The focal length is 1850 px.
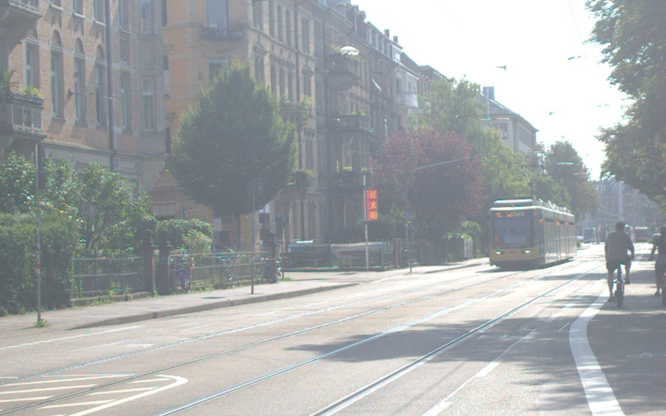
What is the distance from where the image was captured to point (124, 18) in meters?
69.0

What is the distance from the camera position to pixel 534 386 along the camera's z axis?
1766 centimetres

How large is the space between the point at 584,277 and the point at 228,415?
23.4 meters

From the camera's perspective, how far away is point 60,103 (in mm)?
58253

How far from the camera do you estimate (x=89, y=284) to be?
4429 centimetres

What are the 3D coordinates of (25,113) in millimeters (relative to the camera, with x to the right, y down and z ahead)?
(-9243, -2827, 55653)

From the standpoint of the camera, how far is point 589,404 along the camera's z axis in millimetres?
15511

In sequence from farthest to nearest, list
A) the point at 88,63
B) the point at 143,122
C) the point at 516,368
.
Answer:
the point at 143,122
the point at 88,63
the point at 516,368

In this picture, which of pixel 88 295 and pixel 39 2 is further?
pixel 39 2

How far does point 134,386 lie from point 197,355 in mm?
4697

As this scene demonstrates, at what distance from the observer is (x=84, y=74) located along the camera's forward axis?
210 ft

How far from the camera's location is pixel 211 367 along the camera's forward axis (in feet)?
70.8

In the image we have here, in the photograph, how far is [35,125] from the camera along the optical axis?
55.7m

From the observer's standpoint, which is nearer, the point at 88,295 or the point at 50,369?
the point at 50,369

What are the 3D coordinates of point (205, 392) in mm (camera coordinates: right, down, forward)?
(-1256, 1805, 18157)

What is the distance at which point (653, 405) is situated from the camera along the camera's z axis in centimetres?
1524

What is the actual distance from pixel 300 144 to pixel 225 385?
57989mm

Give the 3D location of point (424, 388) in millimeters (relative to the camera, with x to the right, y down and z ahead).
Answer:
(875, 1717, 17628)

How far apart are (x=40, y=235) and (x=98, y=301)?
411cm

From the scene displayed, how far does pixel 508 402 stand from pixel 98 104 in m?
51.9

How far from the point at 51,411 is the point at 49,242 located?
2539 centimetres

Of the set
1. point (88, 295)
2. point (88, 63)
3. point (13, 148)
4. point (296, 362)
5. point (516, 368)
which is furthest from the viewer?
point (88, 63)

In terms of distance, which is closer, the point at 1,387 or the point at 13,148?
the point at 1,387
